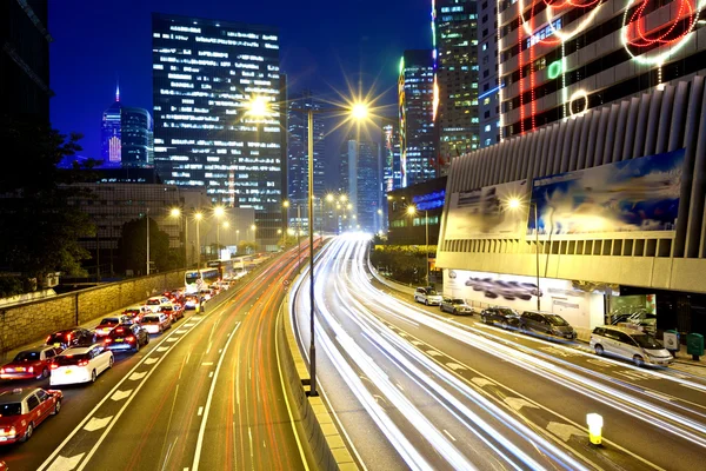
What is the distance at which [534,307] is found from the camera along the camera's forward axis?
133 ft

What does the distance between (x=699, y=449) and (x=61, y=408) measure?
2264cm

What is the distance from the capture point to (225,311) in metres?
49.4

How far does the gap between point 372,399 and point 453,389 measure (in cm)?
376

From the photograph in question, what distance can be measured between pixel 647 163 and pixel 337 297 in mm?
36848

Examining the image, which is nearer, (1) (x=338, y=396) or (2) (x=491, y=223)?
(1) (x=338, y=396)

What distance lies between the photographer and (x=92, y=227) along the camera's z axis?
1647 inches

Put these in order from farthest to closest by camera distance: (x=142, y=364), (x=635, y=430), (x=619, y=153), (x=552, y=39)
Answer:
(x=552, y=39) > (x=619, y=153) > (x=142, y=364) > (x=635, y=430)

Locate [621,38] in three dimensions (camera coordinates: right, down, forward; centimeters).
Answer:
(2501, -1833, 4225)

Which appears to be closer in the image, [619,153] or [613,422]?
[613,422]

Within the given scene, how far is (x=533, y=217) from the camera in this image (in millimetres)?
40844

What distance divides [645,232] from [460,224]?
23014 millimetres

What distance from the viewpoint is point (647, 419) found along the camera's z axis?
51.9 feet

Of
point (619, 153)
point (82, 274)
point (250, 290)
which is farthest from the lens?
point (250, 290)

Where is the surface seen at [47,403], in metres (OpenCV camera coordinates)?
(-11.32, 6.22, 16.84)

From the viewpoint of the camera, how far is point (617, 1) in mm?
42625

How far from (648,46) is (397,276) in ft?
163

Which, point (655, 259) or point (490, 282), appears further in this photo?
point (490, 282)

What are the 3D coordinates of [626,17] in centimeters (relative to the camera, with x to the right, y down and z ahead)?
(2507, -2000, 4162)

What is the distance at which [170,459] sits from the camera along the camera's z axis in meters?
13.3

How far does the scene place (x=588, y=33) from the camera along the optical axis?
153 ft

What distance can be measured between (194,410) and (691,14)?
44.8 m

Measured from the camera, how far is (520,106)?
189ft
